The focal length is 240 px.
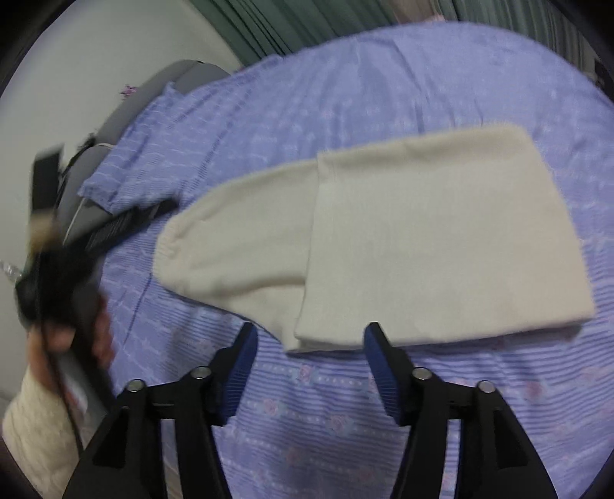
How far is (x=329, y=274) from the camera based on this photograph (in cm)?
24.6

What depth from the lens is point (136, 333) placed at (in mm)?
429

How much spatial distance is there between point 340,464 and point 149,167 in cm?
80.1

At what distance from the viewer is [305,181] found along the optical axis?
0.32 metres

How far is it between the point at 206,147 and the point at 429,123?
1.832 ft

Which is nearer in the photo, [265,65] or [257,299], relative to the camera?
[257,299]

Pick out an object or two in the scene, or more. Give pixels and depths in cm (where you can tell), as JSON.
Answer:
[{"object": "pants", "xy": [421, 237], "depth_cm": 21.8}, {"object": "cream knitted sleeve", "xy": [31, 434]}]

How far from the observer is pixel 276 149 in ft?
1.31

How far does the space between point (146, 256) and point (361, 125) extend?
584 millimetres

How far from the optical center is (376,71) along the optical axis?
0.39 meters

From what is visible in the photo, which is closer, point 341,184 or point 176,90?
point 341,184

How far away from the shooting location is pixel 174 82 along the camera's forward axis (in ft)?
2.77

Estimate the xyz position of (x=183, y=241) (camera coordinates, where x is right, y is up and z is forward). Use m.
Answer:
(-0.234, 0.040, 0.395)

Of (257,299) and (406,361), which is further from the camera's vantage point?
(257,299)

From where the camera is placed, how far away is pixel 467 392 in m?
0.06

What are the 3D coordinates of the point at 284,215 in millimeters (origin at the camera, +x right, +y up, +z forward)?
(-34, 64, 312)

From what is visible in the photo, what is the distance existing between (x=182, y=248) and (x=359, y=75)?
0.54 m

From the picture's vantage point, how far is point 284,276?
0.27 metres
